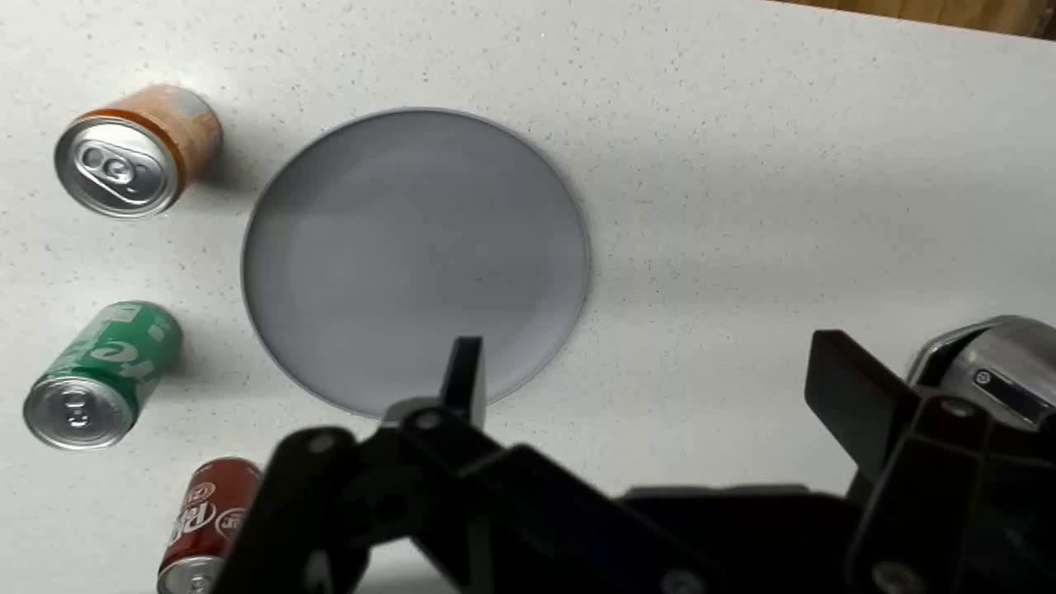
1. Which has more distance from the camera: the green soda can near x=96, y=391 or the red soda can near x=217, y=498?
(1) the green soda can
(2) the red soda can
2
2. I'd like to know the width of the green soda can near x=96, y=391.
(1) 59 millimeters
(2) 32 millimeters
1
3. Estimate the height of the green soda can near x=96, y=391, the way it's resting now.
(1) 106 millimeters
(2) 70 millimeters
1
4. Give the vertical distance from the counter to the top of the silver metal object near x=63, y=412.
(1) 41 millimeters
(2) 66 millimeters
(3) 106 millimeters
3
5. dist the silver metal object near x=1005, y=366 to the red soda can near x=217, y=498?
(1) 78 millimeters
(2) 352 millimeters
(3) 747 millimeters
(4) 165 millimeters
3
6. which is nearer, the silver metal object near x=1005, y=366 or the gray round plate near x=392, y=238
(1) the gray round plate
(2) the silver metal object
1
